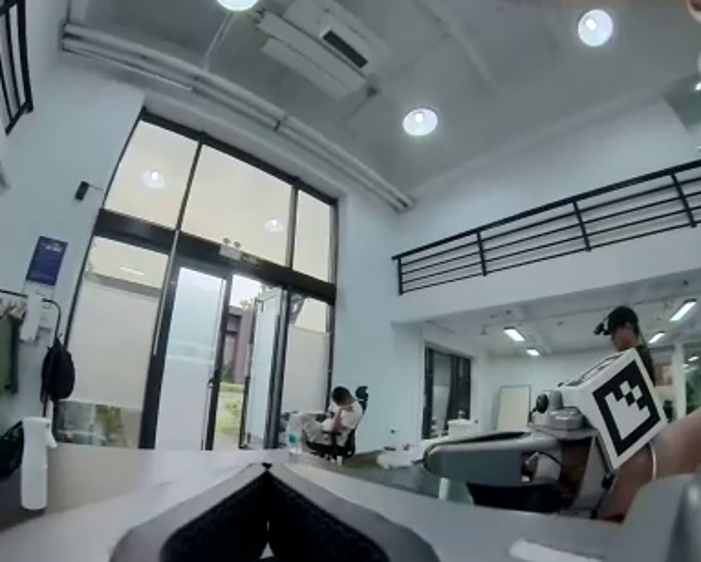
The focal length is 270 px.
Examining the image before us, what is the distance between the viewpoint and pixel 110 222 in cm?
221.0

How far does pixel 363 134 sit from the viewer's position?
200.46 inches

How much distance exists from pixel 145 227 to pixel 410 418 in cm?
516.0

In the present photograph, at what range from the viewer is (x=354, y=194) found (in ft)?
16.588

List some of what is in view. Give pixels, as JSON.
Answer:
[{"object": "white spray bottle", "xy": [35, 469]}]

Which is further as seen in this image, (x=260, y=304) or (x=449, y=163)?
(x=449, y=163)

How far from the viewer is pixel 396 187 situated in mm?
5298

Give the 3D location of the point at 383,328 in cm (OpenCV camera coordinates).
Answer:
(56.5, 78.2, 472.4)

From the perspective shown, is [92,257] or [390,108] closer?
[92,257]

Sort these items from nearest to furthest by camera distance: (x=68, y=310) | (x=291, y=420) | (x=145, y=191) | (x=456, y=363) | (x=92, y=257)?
(x=291, y=420) < (x=68, y=310) < (x=92, y=257) < (x=145, y=191) < (x=456, y=363)

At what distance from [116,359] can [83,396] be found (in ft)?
1.637

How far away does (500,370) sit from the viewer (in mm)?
7006

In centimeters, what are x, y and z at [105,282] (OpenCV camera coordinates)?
(-241.0, -8.2, 209.3)

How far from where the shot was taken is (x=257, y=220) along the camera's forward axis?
3745 mm

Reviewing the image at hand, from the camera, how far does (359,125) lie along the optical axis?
16.162 feet

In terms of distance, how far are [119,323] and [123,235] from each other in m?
0.963

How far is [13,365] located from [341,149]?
488.1 centimetres

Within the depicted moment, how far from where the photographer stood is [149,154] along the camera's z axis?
275.9 centimetres
